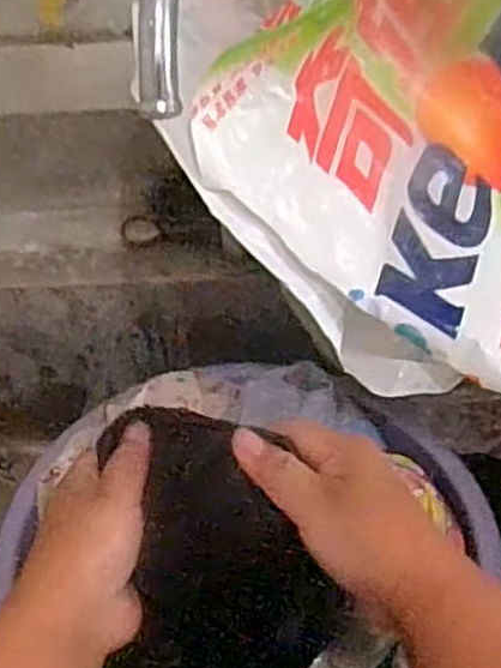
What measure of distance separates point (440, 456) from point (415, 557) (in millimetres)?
222

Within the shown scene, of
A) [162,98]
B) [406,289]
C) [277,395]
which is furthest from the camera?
[277,395]

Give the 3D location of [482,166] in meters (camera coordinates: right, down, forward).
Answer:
(0.151, -0.106, 0.559)

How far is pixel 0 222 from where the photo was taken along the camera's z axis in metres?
0.66

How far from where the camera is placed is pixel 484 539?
52.9 centimetres

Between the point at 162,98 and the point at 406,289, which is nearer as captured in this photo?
the point at 162,98

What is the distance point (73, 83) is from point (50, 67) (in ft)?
0.06

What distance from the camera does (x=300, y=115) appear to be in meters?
0.51

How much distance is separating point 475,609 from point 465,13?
0.36 metres

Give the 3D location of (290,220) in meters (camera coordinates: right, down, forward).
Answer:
(0.024, -0.066, 0.507)

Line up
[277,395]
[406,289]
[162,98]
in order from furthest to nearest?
[277,395]
[406,289]
[162,98]

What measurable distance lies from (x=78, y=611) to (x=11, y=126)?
15.89 inches

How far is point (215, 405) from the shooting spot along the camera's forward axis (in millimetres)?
593

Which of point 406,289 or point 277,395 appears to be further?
point 277,395

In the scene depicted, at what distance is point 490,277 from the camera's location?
517 mm

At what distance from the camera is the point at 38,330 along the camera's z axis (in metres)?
0.66

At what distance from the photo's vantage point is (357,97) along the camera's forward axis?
0.53 m

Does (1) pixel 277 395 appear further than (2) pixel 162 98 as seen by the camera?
Yes

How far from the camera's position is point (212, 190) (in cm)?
48.6

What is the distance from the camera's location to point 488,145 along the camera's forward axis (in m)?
0.56

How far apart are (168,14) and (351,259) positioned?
19.0 cm

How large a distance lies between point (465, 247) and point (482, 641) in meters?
0.27

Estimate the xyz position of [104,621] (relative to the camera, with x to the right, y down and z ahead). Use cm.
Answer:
(-7.2, 14.1, 37.8)
